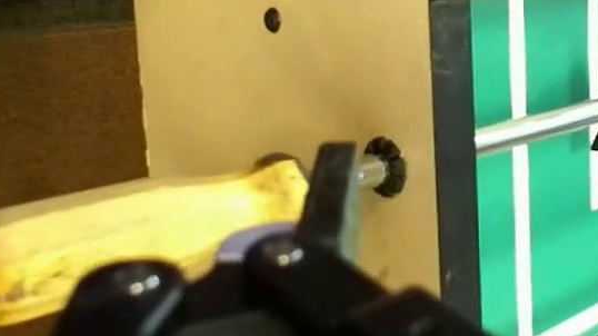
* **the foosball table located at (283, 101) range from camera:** 45 centimetres
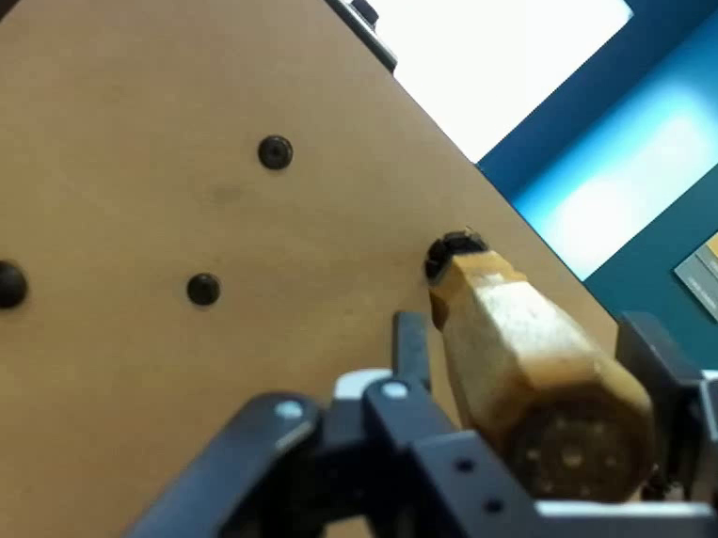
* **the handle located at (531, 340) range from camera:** 14 centimetres
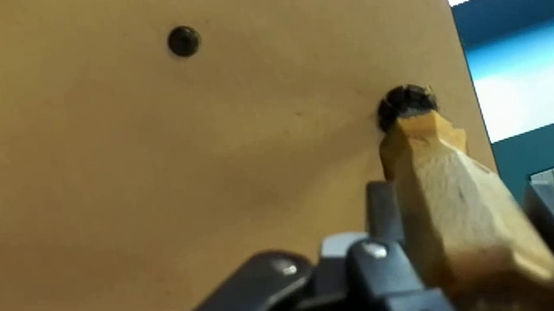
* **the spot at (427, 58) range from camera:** 28 centimetres
